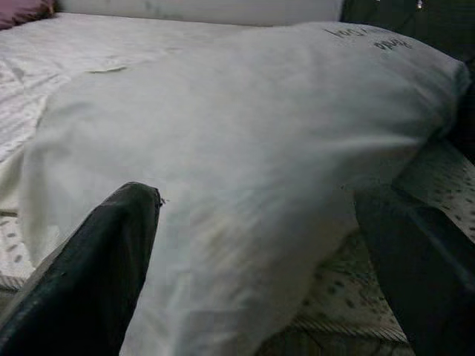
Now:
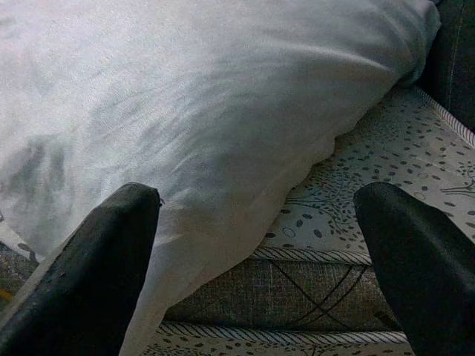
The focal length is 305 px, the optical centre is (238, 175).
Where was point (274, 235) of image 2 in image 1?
[309, 303]
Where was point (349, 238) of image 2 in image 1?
[380, 311]
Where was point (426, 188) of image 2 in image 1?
hidden
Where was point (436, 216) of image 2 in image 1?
on the gripper
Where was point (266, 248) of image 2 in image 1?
[302, 318]
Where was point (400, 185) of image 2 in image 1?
hidden
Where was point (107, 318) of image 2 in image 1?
on the gripper
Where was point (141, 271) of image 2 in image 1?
on the gripper
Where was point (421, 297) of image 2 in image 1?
on the gripper
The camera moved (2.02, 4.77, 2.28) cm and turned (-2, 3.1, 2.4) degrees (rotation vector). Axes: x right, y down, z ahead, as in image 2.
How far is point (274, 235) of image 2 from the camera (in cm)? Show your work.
Same point in image 1: (309, 303)
Lens distortion: small
With the camera's turn undone = (309, 303) rotated by (2, -3.1, -2.4) degrees = (296, 287)
Parallax in y = 287 - 235 = 52 px
Pixels from centre = 287 - 175 = 112 px
Depth = (focal length * move down - pixels from centre * move ahead) / parallax = (305 * 4.77 - 112 * 2.28) / 52 = (1454.85 - 255.36) / 52 = 1199.49 / 52 = 23.1 cm
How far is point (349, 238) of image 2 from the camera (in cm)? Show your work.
Same point in image 1: (380, 311)
Lens distortion: small
With the camera's turn undone = (380, 311) rotated by (2, -3.1, -2.4) degrees = (364, 290)
Parallax in y = 290 - 238 = 52 px
Pixels from centre = 290 - 175 = 115 px
Depth = (focal length * move down - pixels from centre * move ahead) / parallax = (305 * 4.77 - 115 * 2.28) / 52 = (1454.85 - 262.2) / 52 = 1192.65 / 52 = 22.9 cm
